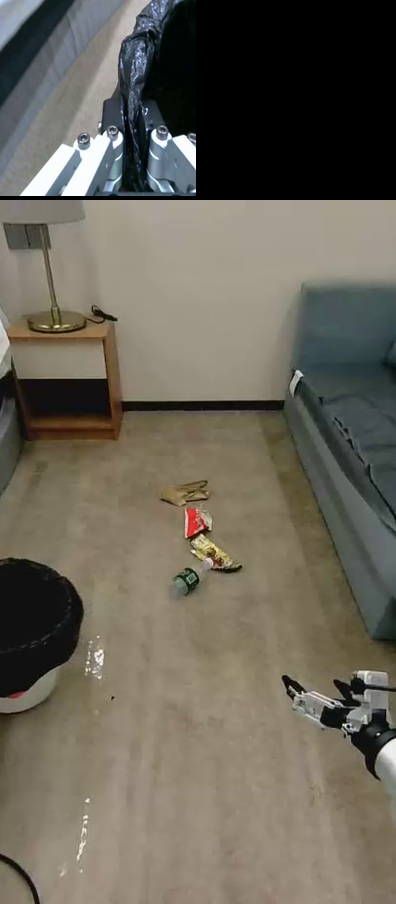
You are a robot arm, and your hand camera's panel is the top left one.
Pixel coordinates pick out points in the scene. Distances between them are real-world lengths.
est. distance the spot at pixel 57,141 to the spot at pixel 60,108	89 millimeters
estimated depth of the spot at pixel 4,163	462 millimeters
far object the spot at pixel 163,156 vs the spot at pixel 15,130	The spot at pixel 15,130
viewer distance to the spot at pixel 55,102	525 millimeters
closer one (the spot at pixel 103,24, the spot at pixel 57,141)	The spot at pixel 57,141
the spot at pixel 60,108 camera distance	511 millimeters
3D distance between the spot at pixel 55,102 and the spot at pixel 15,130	133 millimeters
